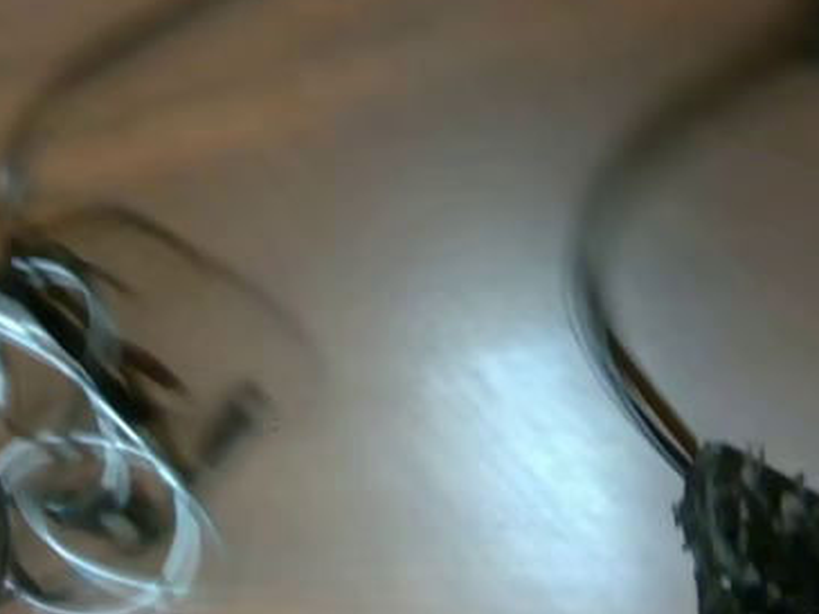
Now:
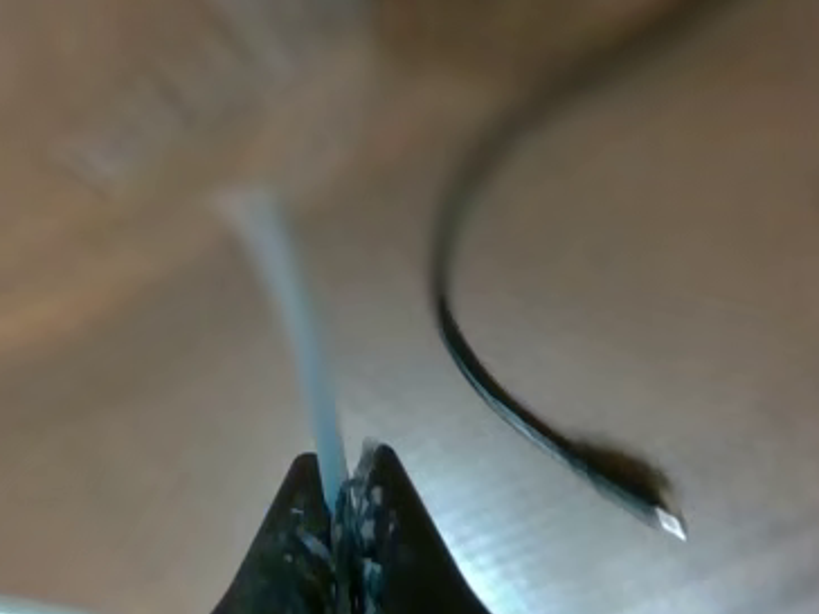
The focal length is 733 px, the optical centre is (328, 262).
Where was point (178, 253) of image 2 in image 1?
[430, 77]
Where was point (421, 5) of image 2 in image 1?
out of view
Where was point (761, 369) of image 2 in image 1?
out of view
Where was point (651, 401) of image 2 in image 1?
out of view
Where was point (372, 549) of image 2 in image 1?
on the gripper
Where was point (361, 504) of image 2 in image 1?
on the gripper
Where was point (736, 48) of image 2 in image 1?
out of view
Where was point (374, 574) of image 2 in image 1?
on the gripper
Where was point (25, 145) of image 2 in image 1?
out of view
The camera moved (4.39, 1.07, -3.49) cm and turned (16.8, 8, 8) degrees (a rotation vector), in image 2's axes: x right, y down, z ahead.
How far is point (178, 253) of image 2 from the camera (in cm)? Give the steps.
In image 1: (430, 77)
Lens distortion: small
Corrected for the turn = (430, 77) rotated by (-16.8, -8, -8) degrees = (314, 291)
Shift in x = 314 - 178 = 136 px
Pixels from centre = 314 - 328 = -14 px
Depth = (focal length · move right - pixels from centre · move ahead) / shift = (733 · 4.39 - (-14) · (-3.49)) / 136 = (3217.87 - 48.86) / 136 = 3169.01 / 136 = 23.3 cm
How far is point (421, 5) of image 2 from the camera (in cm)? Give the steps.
In image 1: out of view, so can't triangulate
Depth by eye ≈ 20.8 cm
